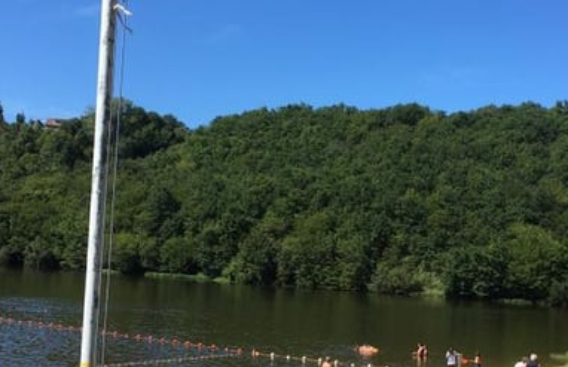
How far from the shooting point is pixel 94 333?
7071mm

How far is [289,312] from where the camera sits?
254 feet

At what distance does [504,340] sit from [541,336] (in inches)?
240

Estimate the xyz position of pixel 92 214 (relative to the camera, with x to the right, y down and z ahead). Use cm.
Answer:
(-173, 29, 727)

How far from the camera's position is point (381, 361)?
47.4 m

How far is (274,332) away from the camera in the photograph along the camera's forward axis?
196 ft

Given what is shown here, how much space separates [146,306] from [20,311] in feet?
44.7

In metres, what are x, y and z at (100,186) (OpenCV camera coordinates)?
(-1.71, 0.04, 7.47)

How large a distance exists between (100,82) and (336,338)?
52.0m

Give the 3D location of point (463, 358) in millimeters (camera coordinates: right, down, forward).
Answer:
(11761, 11531, 49707)

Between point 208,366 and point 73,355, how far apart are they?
7850mm

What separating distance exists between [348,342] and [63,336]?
19.5m

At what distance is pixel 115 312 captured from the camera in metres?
69.4

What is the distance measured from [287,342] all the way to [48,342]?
15548 mm

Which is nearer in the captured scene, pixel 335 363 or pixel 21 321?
pixel 335 363

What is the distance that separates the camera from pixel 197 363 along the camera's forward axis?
142ft

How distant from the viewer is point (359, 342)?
5586cm

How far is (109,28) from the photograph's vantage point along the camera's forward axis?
24.7ft

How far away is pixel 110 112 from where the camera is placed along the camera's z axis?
747 centimetres
